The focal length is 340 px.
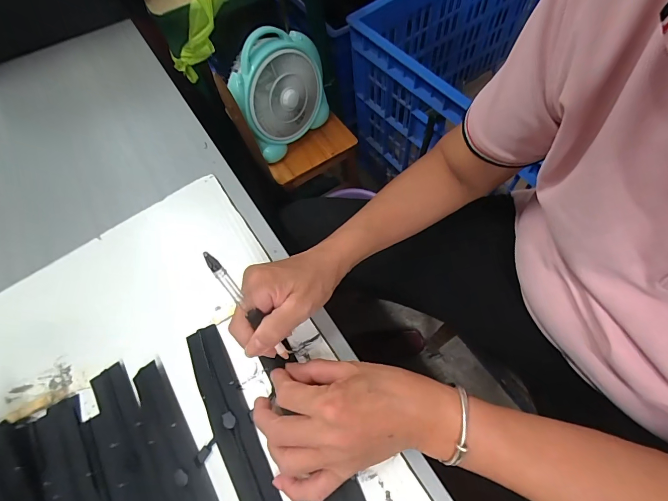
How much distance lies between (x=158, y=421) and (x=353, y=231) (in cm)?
25.0

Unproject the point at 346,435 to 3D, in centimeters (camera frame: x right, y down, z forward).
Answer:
(0.9, 13.2, 24.4)

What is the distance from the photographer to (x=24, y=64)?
56.7cm

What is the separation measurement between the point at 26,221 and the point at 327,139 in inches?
23.37

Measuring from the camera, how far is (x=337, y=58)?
98.5 cm

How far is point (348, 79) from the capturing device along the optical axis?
106.1 centimetres

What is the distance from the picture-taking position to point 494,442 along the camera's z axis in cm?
25.0

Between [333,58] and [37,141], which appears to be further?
[333,58]

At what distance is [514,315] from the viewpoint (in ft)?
1.558

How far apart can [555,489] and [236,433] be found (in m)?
0.247

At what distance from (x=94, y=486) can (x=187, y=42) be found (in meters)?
0.686

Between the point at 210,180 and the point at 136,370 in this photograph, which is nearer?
the point at 136,370

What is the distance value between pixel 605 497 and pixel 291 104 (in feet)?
2.446

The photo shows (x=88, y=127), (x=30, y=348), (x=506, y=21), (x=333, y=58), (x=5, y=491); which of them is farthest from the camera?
(x=506, y=21)

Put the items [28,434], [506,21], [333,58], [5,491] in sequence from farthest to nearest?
[506,21] → [333,58] → [28,434] → [5,491]

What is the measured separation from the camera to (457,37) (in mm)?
1053

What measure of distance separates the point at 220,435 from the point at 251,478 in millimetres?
43

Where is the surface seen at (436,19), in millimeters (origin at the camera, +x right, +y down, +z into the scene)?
(281, -634, 944)

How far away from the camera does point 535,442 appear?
0.249 metres

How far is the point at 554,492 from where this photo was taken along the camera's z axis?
0.799ft

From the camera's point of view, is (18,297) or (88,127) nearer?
(18,297)

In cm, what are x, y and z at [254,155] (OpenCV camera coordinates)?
(-16.9, -20.2, 72.8)

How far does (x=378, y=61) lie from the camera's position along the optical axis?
785 mm
